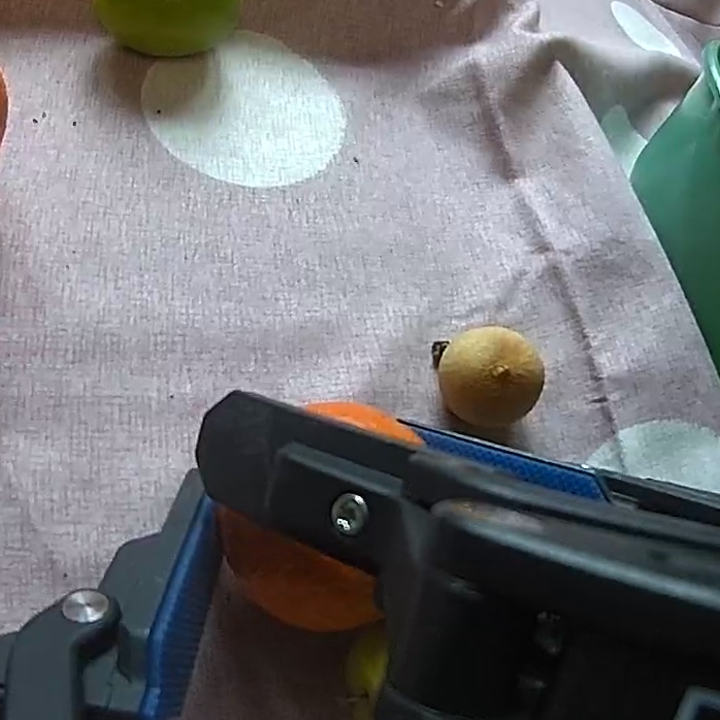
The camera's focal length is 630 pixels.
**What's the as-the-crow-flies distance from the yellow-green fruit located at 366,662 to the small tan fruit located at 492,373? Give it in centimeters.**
Around 7.4 centimeters

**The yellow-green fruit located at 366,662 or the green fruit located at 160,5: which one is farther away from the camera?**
The green fruit

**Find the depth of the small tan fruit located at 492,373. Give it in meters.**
Around 0.150 meters

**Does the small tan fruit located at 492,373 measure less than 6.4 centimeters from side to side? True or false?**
True

